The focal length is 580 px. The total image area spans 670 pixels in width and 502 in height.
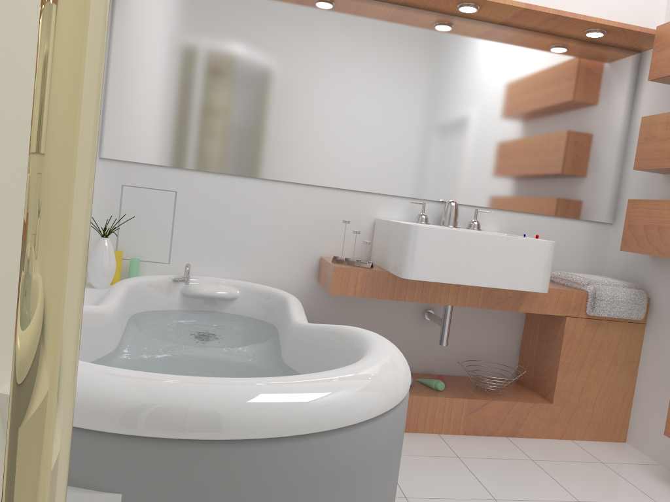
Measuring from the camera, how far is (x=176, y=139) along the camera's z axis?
8.53ft

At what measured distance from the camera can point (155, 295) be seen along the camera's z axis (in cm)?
244

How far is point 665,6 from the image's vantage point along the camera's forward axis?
283 centimetres

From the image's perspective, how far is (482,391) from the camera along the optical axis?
2.76 m

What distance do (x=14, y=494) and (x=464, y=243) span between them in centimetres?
224

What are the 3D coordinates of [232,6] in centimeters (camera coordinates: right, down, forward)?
(-46, -109, 259)

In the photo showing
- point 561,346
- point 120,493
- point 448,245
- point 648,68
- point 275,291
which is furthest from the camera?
point 648,68

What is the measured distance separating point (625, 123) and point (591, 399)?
1414 millimetres

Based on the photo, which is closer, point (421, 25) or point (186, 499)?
point (186, 499)

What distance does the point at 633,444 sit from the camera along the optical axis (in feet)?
9.00

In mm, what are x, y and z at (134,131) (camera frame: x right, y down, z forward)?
(-887, -531, 2566)

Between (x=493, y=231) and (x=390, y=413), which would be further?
(x=493, y=231)

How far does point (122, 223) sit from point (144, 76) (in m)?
0.65

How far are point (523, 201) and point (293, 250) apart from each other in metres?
1.20

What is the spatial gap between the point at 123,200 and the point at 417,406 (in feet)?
5.26

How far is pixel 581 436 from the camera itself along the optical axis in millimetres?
2741

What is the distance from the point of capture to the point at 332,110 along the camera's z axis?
2.72m

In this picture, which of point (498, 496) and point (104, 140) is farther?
point (104, 140)

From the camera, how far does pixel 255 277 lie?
8.99ft

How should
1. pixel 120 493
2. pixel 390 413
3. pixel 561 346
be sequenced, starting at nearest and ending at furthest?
pixel 120 493 < pixel 390 413 < pixel 561 346

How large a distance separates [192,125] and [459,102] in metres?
1.28

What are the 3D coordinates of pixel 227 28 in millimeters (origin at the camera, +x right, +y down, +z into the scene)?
(-481, -995, 2592)

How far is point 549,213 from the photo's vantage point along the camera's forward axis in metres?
2.97
